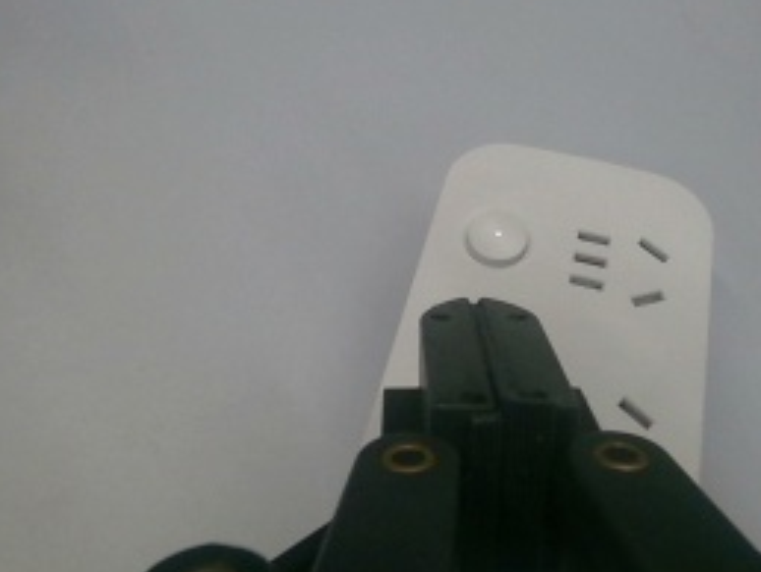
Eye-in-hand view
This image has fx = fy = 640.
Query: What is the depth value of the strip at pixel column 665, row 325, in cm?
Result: 14.4 cm
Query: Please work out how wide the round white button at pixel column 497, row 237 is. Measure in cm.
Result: 1.4 cm
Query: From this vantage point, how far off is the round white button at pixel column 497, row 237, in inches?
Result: 6.1 in
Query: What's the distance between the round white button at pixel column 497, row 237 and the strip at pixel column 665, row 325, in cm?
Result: 4.3 cm
